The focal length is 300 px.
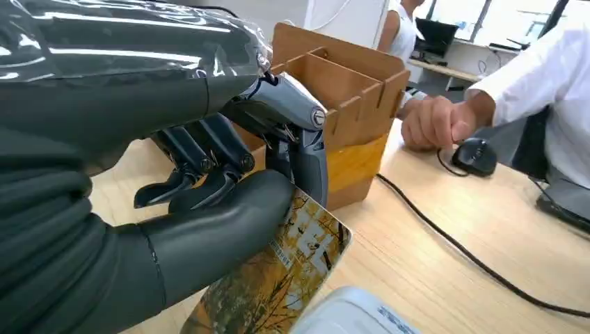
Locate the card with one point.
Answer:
(278,277)

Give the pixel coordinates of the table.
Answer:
(432, 272)

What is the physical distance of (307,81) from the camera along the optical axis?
0.298 metres

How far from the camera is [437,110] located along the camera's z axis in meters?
0.429
